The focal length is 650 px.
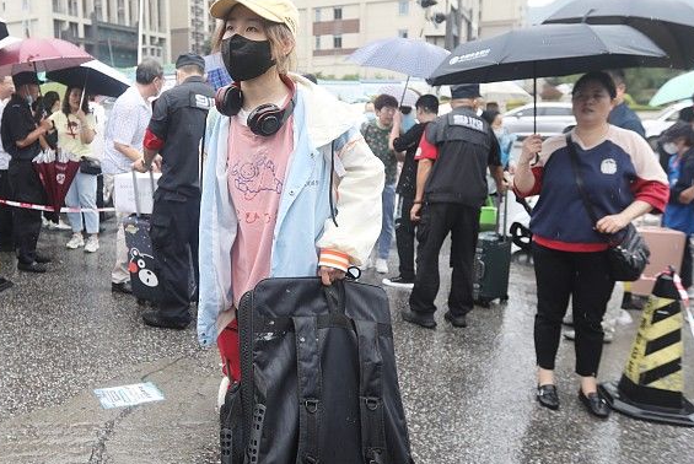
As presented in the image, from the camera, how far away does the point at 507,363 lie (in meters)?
4.81

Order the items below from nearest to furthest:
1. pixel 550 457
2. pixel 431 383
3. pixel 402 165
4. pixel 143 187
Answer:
pixel 550 457, pixel 431 383, pixel 143 187, pixel 402 165

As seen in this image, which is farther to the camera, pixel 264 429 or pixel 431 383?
pixel 431 383

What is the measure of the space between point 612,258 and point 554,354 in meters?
0.69

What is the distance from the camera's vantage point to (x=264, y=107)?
2344 mm

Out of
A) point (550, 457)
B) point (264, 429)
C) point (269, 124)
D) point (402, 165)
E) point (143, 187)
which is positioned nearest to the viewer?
point (264, 429)

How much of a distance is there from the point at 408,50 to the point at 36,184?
410cm

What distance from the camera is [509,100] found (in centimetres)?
2945

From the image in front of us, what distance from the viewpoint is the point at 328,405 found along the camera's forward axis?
201cm

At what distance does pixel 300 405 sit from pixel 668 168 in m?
6.47

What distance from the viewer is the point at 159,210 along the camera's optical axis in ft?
15.7

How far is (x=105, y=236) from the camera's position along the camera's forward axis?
28.3 feet

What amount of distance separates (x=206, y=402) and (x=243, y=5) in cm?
237

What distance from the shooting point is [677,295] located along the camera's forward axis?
416 cm

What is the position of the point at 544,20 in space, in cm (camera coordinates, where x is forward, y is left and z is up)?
(456, -128, 140)

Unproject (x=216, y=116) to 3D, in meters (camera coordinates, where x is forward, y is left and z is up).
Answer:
(2.54, 0.52, 0.46)

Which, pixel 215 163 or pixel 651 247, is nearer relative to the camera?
pixel 215 163

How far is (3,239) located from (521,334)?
19.3ft

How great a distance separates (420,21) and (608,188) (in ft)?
198

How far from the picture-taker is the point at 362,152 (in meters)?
2.42

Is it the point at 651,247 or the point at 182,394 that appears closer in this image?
the point at 182,394

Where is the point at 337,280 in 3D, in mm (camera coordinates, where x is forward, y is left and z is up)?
(2161, 40, -160)

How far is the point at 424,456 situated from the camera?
339 cm
